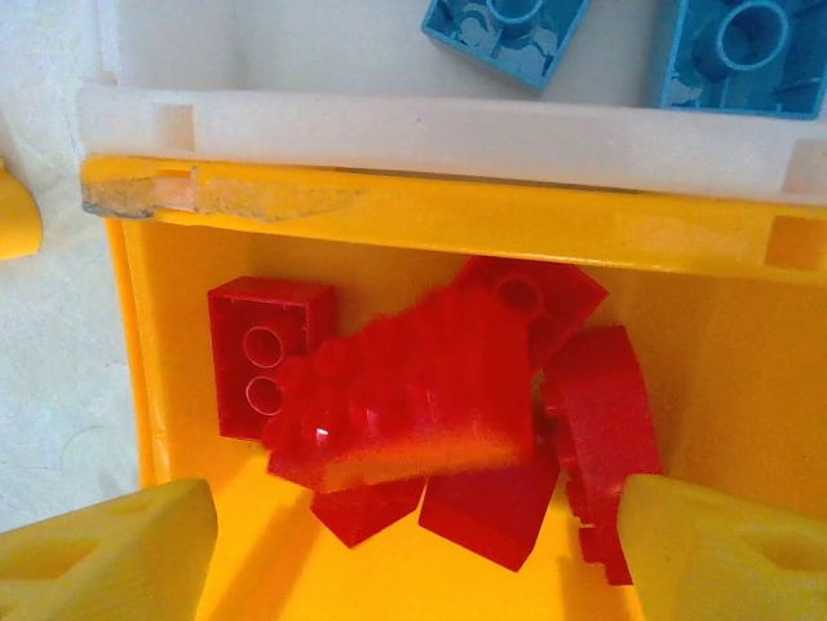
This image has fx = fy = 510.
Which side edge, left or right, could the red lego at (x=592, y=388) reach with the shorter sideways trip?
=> right
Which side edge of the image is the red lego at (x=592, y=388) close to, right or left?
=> right
